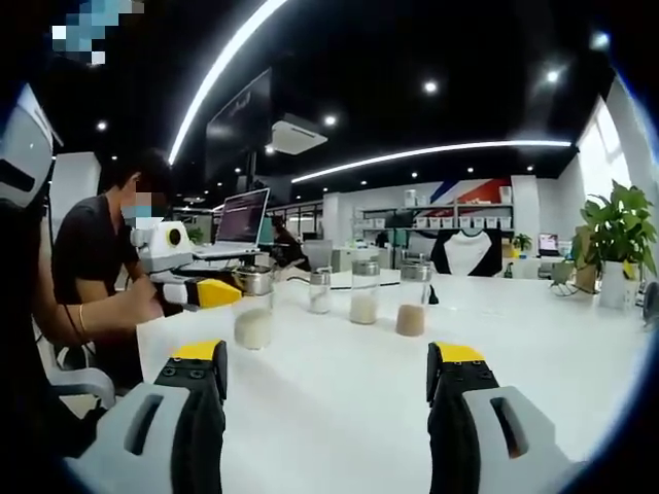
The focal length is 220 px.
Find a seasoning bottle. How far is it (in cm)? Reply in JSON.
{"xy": [365, 270], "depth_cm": 39.7}
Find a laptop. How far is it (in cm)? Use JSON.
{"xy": [243, 211], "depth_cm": 87.5}
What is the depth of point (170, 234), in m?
0.225
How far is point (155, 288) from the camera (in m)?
0.216
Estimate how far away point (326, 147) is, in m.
4.256
